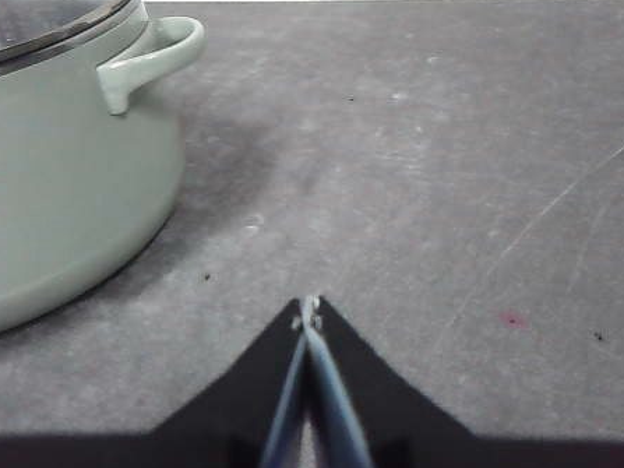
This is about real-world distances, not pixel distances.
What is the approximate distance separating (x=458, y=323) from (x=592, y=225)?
0.113m

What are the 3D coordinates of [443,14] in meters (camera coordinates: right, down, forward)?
(0.145, -0.243, 0.684)

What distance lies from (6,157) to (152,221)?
93 mm

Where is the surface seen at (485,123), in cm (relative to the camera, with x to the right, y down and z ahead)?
(13.0, -8.3, 46.9)

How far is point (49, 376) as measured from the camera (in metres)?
0.296

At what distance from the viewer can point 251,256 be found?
0.359 metres

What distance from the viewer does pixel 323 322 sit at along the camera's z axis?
0.119 meters

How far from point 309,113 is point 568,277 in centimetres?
25.9

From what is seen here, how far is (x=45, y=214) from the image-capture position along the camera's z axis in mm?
282

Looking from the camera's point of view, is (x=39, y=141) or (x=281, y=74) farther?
(x=281, y=74)

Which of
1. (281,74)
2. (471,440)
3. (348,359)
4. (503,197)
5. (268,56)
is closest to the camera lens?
(471,440)

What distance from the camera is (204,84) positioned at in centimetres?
58.0

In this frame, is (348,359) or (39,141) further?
(39,141)

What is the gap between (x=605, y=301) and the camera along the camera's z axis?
1.009 feet

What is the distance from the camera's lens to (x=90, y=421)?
10.77 inches

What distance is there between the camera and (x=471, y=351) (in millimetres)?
289

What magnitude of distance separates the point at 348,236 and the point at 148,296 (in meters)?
0.116

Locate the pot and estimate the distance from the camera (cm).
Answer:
(4, 196), 26.7 cm
